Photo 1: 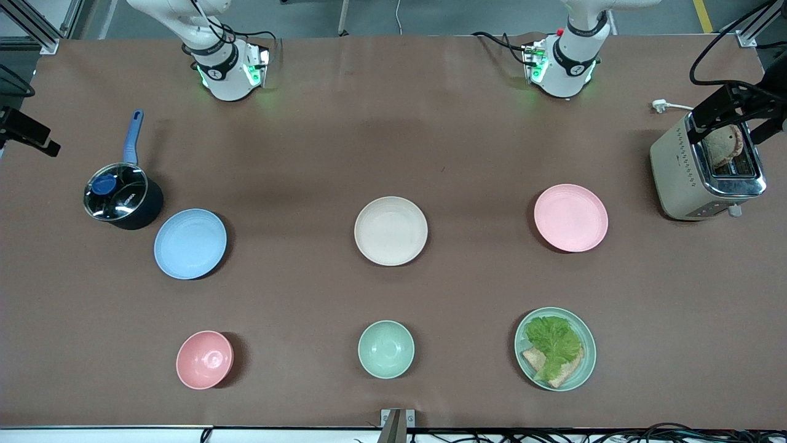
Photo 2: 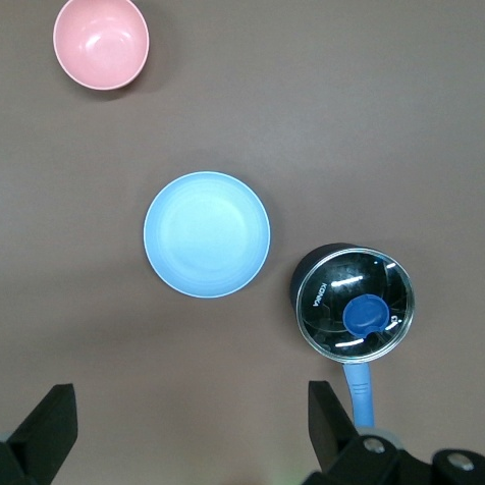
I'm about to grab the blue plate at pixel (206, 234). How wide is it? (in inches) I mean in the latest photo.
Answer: ~7.9 inches
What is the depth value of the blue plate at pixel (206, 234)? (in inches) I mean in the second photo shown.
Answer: ~25.3 inches
